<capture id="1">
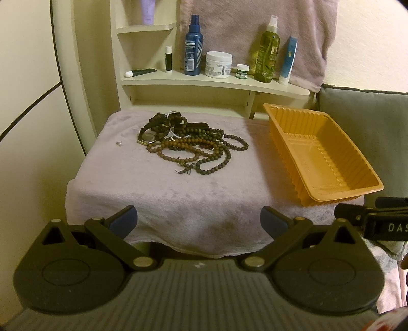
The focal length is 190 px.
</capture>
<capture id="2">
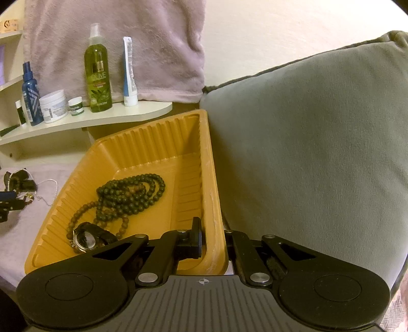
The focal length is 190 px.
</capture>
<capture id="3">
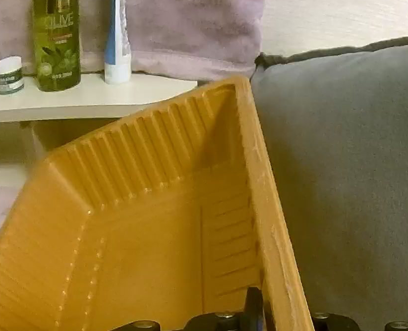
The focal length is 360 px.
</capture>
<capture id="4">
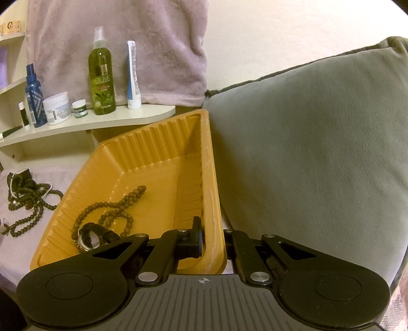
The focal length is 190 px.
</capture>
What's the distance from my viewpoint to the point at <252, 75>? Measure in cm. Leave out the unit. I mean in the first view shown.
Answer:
45.9
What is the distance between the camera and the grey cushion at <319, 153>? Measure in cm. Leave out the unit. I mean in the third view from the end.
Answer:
13.7
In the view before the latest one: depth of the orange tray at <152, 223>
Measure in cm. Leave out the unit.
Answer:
27.7
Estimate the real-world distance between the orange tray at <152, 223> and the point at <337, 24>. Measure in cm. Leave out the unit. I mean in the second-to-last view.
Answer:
32.2
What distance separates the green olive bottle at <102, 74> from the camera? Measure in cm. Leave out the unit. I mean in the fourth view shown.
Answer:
27.8
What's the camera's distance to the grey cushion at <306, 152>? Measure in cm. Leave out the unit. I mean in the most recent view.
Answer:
15.4
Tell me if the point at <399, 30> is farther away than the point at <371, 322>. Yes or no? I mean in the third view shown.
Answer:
Yes.
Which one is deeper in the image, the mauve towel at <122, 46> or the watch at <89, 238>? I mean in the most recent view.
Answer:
mauve towel
